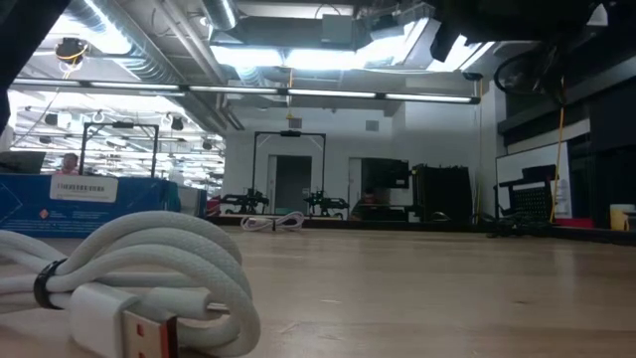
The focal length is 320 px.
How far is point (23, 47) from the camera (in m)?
0.366
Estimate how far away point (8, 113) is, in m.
0.381
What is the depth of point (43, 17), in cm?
36.3
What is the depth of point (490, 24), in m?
0.272
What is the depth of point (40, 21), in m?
0.363
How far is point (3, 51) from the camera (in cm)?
35.5
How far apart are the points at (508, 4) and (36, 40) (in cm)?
48.2
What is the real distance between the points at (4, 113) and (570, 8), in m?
0.570
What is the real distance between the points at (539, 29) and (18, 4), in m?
0.503
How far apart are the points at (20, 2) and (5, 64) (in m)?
0.072
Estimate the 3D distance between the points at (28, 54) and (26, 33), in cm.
2.5
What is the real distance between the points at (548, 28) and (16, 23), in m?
0.519
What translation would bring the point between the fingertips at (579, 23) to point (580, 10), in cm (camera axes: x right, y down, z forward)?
-1.0, -0.3, -1.3
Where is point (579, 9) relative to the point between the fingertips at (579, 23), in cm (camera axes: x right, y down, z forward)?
-1.0, -0.4, -1.3
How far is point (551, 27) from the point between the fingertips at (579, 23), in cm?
1.8
